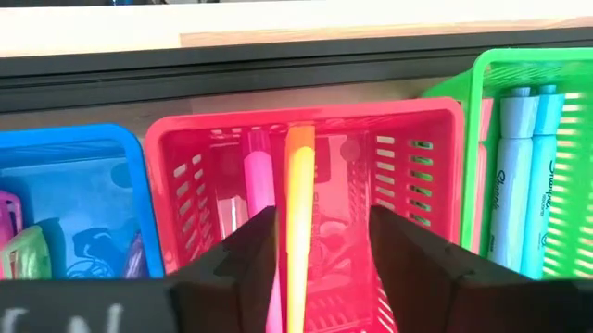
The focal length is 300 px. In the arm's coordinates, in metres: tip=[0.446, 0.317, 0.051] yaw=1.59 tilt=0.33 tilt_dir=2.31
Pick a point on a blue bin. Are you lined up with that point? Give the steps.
Blue bin: at (72, 171)
Spot straight below the gripper: (315, 211)
Gap right in the picture ≈ -0.102 m
Gap up in the picture ≈ 0.016 m
Picture right, in the arm's axes = (cos(yaw), sin(yaw)) = (cos(1.59), sin(1.59)) = (-0.019, 1.000)
Picture up, in the arm's axes = (-sin(yaw), cos(yaw)) = (-1.000, -0.019)
Move = gap right × picture right + gap up × picture up = -0.102 × (-0.019, 1.000) + 0.016 × (-1.000, -0.019) = (-0.014, -0.102) m
Goal = tip + move = (0.446, 0.317) + (-0.014, -0.102) = (0.432, 0.215) m
Length of the move = √((-0.014)² + (-0.102)²) = 0.103 m
Lined up (within 0.02 m)? 0.103 ≥ 0.02, so no
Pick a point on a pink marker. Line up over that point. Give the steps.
Pink marker: at (256, 140)
Spot straight below the gripper: (315, 211)
Gap right in the picture ≈ -0.023 m
Gap up in the picture ≈ 0.029 m
Picture right, in the arm's axes = (cos(yaw), sin(yaw)) = (cos(1.59), sin(1.59)) = (-0.019, 1.000)
Picture up, in the arm's axes = (-sin(yaw), cos(yaw)) = (-1.000, -0.019)
Move = gap right × picture right + gap up × picture up = -0.023 × (-0.019, 1.000) + 0.029 × (-1.000, -0.019) = (-0.029, -0.024) m
Goal = tip + move = (0.446, 0.317) + (-0.029, -0.024) = (0.417, 0.293) m
Length of the move = √((-0.029)² + (-0.024)²) = 0.038 m
Already lined up (within 0.02 m)? 0.038 ≥ 0.02, so no
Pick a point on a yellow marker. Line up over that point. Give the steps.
Yellow marker: at (301, 134)
Spot straight below the gripper: (315, 211)
Gap right in the picture ≈ -0.007 m
Gap up in the picture ≈ 0.032 m
Picture right, in the arm's axes = (cos(yaw), sin(yaw)) = (cos(1.59), sin(1.59)) = (-0.019, 1.000)
Picture up, in the arm's axes = (-sin(yaw), cos(yaw)) = (-1.000, -0.019)
Move = gap right × picture right + gap up × picture up = -0.007 × (-0.019, 1.000) + 0.032 × (-1.000, -0.019) = (-0.032, -0.008) m
Goal = tip + move = (0.446, 0.317) + (-0.032, -0.008) = (0.414, 0.309) m
Length of the move = √((-0.032)² + (-0.008)²) = 0.033 m
Already lined up (within 0.02 m)? 0.033 ≥ 0.02, so no
